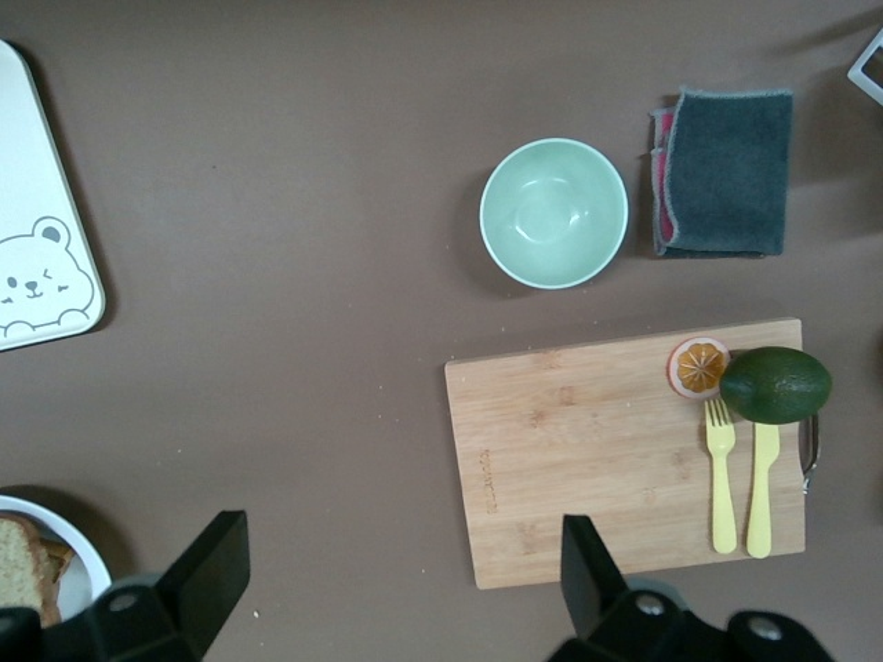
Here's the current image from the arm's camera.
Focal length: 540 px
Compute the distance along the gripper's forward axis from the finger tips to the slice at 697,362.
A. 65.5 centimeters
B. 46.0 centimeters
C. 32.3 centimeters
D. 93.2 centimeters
C
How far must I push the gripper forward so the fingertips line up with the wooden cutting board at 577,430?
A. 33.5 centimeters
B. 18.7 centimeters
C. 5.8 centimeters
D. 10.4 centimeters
A
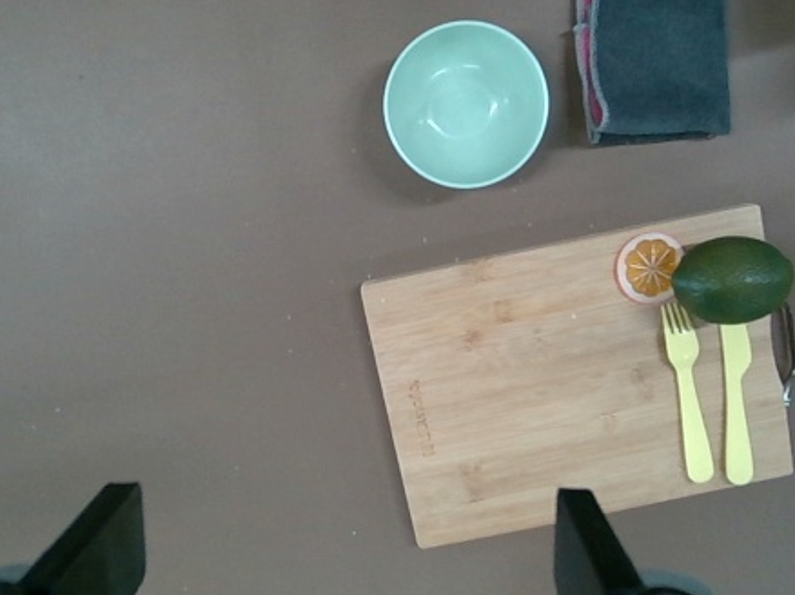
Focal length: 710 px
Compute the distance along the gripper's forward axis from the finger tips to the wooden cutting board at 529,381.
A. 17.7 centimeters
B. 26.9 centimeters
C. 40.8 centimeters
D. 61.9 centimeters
C
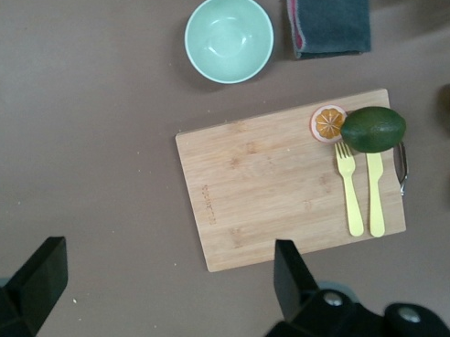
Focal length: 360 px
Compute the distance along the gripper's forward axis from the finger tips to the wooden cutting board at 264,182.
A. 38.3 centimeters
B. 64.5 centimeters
A
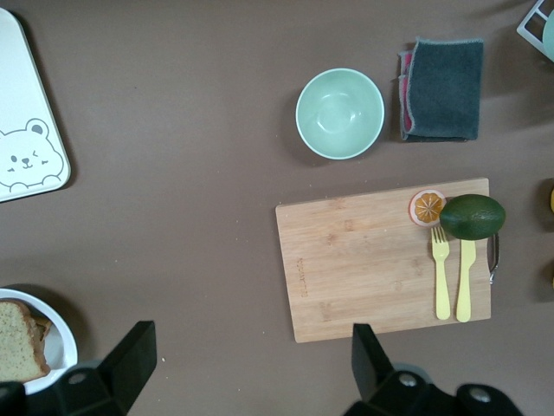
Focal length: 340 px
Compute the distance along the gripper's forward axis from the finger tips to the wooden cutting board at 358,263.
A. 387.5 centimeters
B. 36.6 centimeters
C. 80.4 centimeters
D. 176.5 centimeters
B
